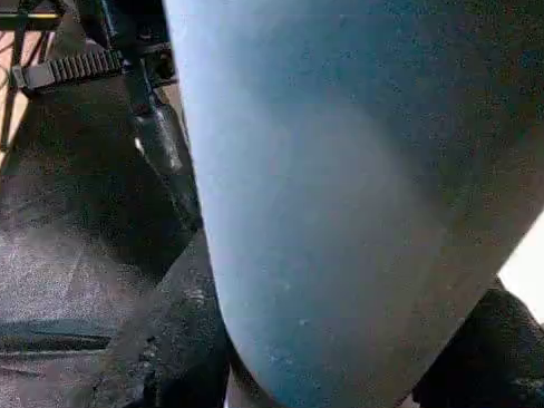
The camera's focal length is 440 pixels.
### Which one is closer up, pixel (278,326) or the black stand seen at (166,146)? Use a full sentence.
The nearer to the camera, of pixel (278,326) and the black stand seen at (166,146), is pixel (278,326).

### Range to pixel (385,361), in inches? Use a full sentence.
Pixel (385,361) appears at a camera distance of 2.6 inches.

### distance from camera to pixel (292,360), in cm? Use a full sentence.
Pixel (292,360) appears at a camera distance of 6.9 centimeters.

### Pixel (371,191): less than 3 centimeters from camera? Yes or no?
no

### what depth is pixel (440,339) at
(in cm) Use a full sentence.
Relative to the camera, pixel (440,339) sits at a depth of 6.9 centimeters.

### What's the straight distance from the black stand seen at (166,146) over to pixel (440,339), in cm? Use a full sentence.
Measured in 3D, the distance from the black stand seen at (166,146) to pixel (440,339) is 17.0 centimeters.

